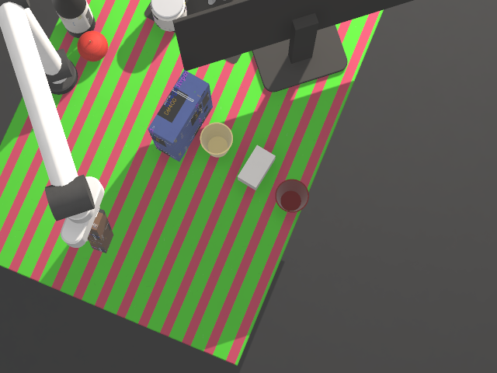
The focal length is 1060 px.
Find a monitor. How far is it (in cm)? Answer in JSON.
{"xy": [271, 27], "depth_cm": 238.8}
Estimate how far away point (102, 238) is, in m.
2.356
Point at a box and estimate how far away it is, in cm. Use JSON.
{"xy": [181, 116], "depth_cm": 240.1}
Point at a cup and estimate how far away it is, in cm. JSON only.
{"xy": [292, 196], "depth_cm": 259.2}
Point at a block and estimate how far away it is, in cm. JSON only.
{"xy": [256, 167], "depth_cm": 256.5}
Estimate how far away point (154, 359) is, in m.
3.299
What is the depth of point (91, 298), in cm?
255.7
